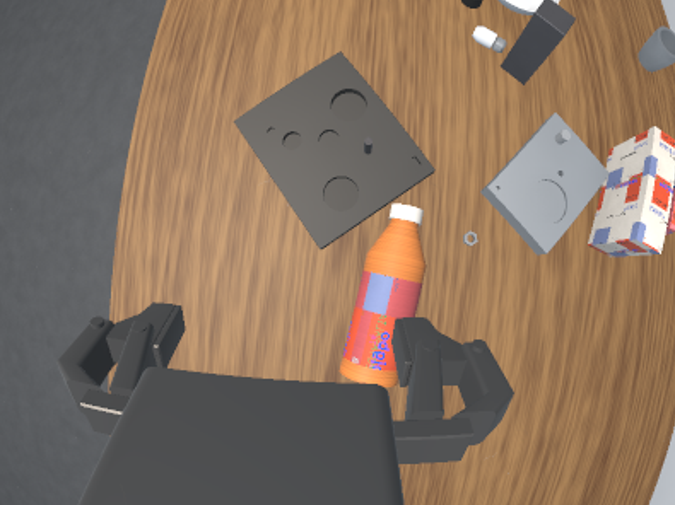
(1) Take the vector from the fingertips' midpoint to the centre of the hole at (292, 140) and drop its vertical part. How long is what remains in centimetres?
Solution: 15
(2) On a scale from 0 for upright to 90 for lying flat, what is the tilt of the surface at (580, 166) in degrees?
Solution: 90
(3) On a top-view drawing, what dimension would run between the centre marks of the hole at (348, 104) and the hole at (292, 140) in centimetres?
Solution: 7
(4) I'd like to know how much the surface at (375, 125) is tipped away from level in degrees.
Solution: 0
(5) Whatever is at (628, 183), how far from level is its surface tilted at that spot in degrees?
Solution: 90
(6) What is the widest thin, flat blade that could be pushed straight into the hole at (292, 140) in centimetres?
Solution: 2
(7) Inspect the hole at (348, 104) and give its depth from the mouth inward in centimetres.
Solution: 1
